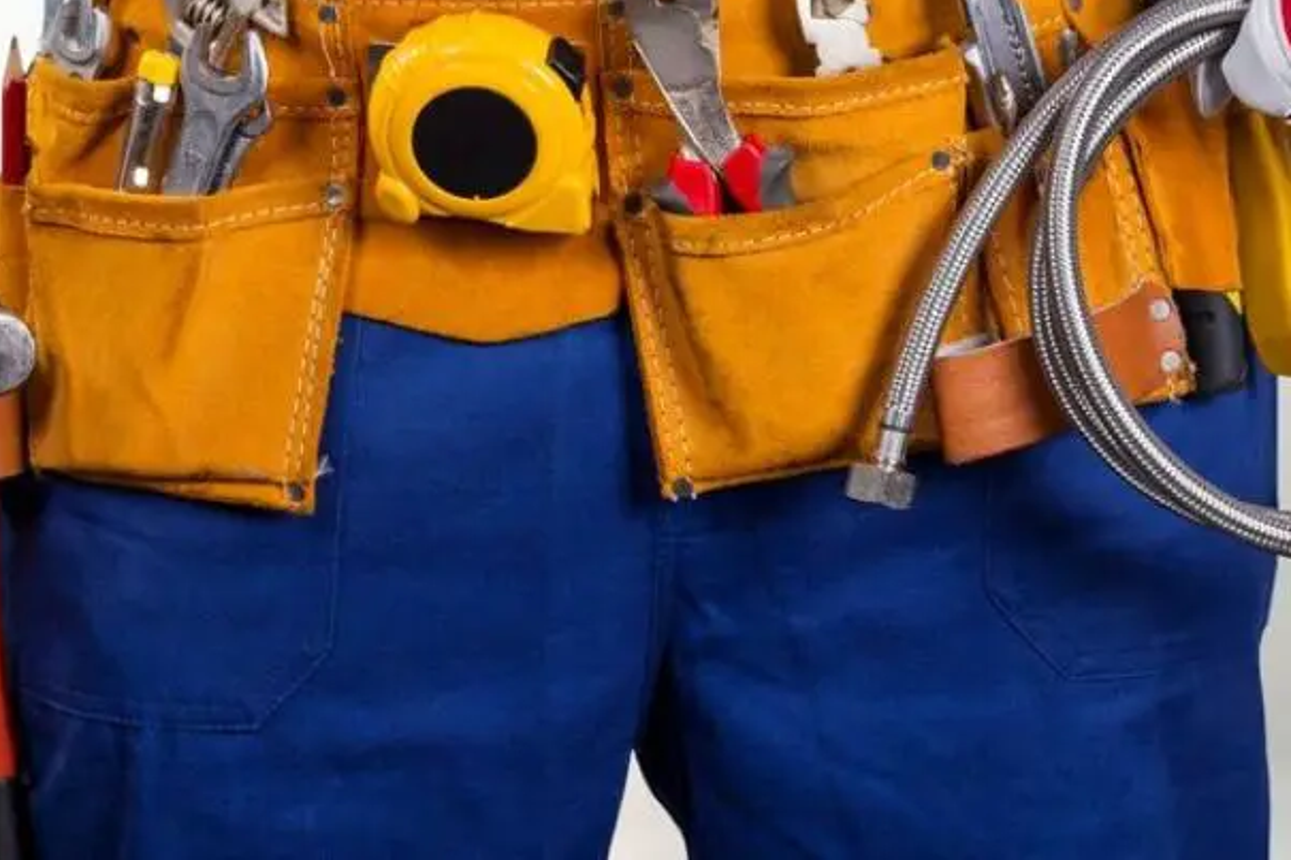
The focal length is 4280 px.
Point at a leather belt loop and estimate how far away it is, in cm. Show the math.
Location: (1023, 395)
Opposite edges: (937, 423), (1181, 329)
Apparent size = sqrt((1181 - 937)^2 + (423 - 329)^2) = 261 px
Actual size: about 9.0 cm
Depth = focal length * actual size / apparent size = 4280 * 9.0 / 261 = 147.6 cm
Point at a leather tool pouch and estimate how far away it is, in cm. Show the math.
Location: (873, 248)
Opposite edges: (639, 325), (1223, 180)
Apparent size = sqrt((1223 - 639)^2 + (325 - 180)^2) = 602 px
Actual size: about 20.9 cm
Depth = focal length * actual size / apparent size = 4280 * 20.9 / 602 = 148.6 cm
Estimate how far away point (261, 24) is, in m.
1.524
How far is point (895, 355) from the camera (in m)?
1.483
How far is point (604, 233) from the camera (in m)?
1.512
